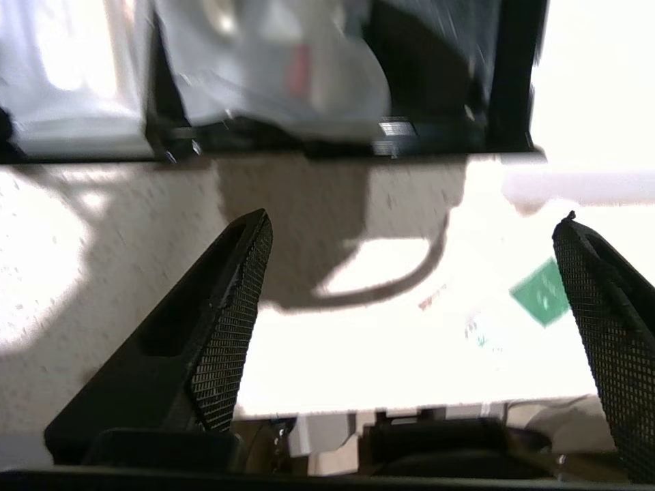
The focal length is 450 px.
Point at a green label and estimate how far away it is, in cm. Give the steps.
Location: (539, 294)
Endpoints: (531, 275), (562, 315)
Size in the image = √((562 - 531)² + (315 - 275)²) = 51 px
Physical size ≈ 2.7 cm
Depth = focal length × physical size / size in the image = 450 × 2.7 / 51 = 23.8 cm
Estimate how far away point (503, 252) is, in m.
0.239
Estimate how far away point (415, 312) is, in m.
0.251
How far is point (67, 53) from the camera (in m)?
0.154
